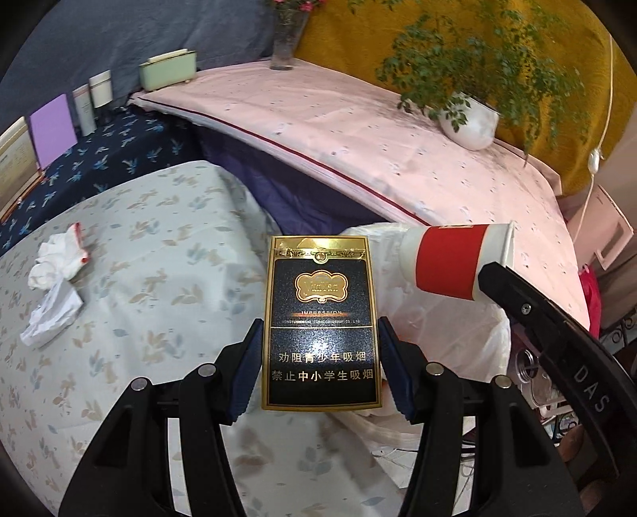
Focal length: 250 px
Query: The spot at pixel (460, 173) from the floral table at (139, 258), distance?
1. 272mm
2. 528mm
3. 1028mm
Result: 2. 528mm
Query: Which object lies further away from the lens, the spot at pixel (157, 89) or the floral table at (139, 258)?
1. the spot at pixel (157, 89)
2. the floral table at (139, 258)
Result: 1. the spot at pixel (157, 89)
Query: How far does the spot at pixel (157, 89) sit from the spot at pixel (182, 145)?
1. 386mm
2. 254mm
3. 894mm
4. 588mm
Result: 2. 254mm
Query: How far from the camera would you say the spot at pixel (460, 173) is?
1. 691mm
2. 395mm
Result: 2. 395mm
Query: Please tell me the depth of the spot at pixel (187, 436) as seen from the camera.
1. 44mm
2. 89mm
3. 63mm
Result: 1. 44mm
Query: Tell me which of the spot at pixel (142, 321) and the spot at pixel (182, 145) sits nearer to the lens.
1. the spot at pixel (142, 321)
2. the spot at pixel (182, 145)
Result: 1. the spot at pixel (142, 321)
